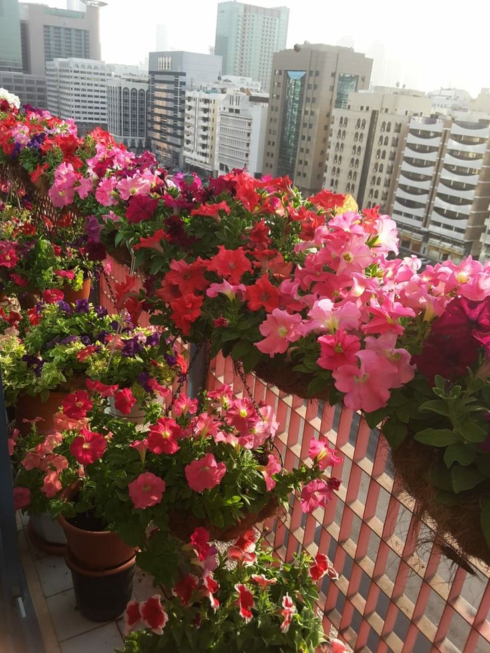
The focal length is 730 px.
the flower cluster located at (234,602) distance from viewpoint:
195.5 centimeters.
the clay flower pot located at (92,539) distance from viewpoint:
210.3 centimeters.
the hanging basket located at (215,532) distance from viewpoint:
192.4 centimeters.
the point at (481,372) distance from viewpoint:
132.8 centimeters.
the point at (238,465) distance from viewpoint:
194.7 centimeters.
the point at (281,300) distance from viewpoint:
153.5 centimeters.
